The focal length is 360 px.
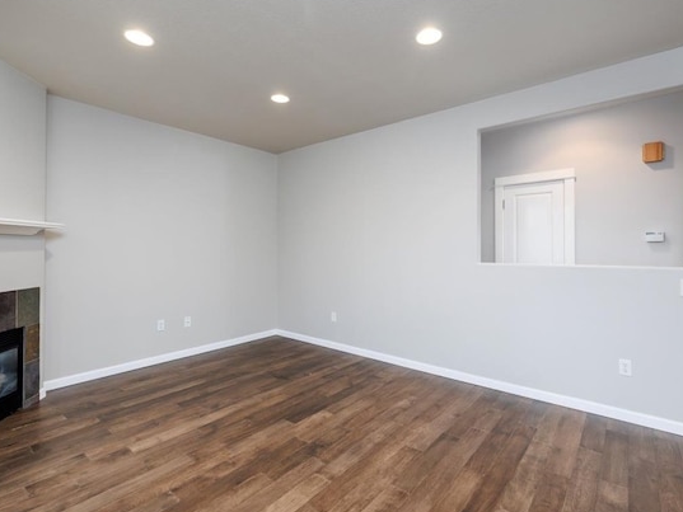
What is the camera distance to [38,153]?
3187mm

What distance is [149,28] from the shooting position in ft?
7.66

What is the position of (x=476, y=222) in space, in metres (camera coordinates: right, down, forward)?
(1.32, -0.32, 3.45)

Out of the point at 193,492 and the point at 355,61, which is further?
the point at 355,61

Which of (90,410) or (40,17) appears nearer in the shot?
(40,17)

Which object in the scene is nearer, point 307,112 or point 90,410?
point 90,410

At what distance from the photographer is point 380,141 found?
4218 mm

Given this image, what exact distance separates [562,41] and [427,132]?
60.0 inches

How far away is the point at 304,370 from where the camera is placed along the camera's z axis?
3.91 metres

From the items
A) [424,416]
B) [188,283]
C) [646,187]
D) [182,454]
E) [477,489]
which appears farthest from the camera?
[188,283]

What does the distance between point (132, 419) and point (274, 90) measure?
2.96 meters

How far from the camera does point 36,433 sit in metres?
2.62

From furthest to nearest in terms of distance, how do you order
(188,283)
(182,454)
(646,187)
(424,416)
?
(188,283), (646,187), (424,416), (182,454)

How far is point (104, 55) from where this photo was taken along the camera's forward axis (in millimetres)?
2677

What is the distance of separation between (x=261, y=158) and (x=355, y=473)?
4294 millimetres

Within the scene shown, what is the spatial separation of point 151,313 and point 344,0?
3.65 m

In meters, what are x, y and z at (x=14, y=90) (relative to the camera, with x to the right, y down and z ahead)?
(-2.60, -1.32, 2.93)

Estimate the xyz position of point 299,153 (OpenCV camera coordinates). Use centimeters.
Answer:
(-59, -147, 514)

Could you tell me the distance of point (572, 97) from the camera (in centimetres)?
290

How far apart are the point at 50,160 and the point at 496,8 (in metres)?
3.88

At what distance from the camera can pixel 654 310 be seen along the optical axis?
2588mm

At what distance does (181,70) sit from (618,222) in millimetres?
4449

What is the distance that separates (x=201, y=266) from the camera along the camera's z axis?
15.0ft
